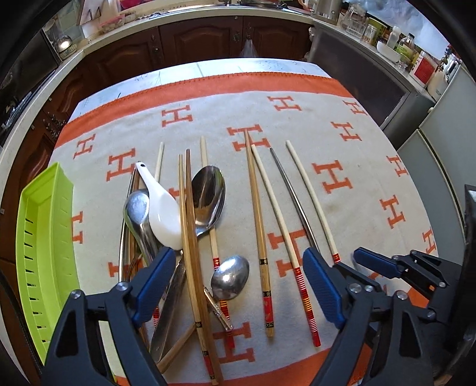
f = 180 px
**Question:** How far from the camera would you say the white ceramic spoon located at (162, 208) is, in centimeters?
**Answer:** About 15.9 cm.

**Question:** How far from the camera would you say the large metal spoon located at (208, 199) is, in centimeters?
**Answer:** About 16.8 cm.

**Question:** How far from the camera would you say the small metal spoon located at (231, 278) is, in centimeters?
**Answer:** About 15.5 cm.

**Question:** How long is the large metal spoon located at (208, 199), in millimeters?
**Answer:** About 60 mm.

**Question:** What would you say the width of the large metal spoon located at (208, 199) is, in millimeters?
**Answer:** About 30 mm.

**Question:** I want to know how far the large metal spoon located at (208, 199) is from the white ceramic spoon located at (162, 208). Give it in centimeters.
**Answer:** About 4.4 cm.

